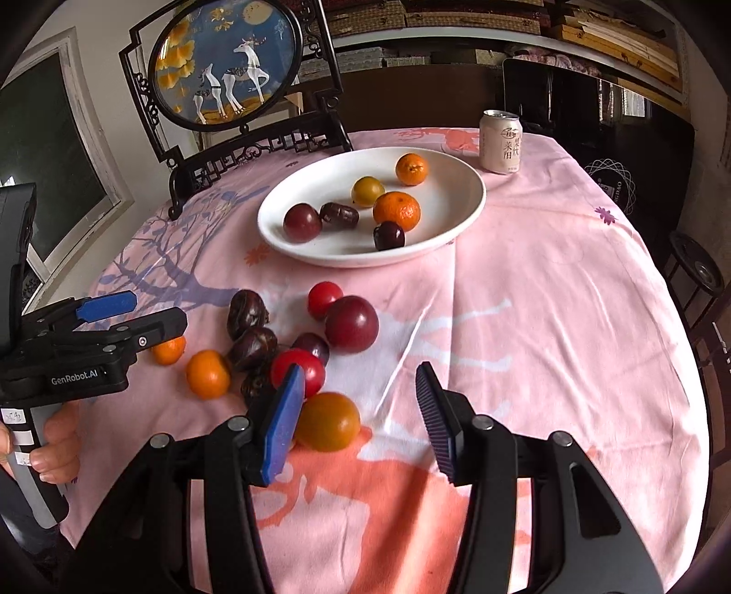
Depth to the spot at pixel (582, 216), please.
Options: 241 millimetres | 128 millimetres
241 millimetres
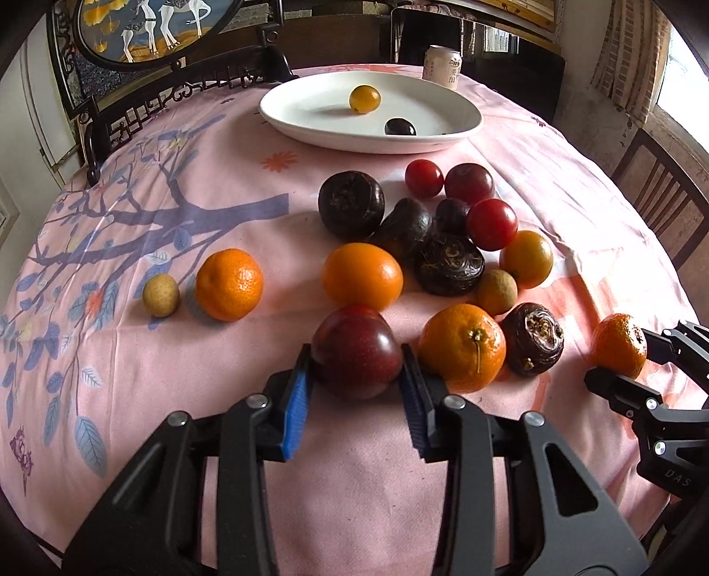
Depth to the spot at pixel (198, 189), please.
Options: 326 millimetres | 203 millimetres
203 millimetres
